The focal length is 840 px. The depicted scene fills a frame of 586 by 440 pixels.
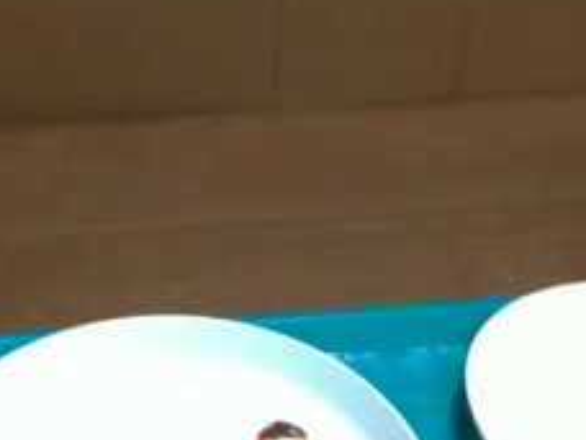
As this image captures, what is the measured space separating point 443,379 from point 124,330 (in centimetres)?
14.0

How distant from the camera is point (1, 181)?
1.701 feet

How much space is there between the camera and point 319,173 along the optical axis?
551mm

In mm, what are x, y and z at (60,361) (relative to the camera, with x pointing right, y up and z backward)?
(-96, -59, -335)

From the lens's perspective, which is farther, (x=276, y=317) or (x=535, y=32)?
(x=535, y=32)

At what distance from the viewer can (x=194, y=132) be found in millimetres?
598

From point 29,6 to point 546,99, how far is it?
0.40m

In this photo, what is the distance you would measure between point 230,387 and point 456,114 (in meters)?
0.37

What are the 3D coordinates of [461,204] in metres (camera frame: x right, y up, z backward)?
(0.099, 0.009, -0.527)

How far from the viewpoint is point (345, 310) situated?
1.395 feet

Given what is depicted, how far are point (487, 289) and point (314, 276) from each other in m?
0.09

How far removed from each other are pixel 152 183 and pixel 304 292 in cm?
14.5

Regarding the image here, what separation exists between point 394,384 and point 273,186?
195 mm

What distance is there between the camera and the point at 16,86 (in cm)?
58.4

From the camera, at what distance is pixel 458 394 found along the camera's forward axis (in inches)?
14.54

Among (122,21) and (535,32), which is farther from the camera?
(535,32)

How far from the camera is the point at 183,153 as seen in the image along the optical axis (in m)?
0.57

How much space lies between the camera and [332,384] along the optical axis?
1.120ft

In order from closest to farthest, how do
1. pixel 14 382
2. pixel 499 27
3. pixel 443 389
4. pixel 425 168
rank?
pixel 14 382 < pixel 443 389 < pixel 425 168 < pixel 499 27

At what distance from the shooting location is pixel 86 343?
1.125ft

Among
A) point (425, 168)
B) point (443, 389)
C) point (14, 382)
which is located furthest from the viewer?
point (425, 168)

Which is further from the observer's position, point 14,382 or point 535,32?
point 535,32

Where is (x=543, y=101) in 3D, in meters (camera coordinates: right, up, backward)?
(0.190, 0.091, -0.684)
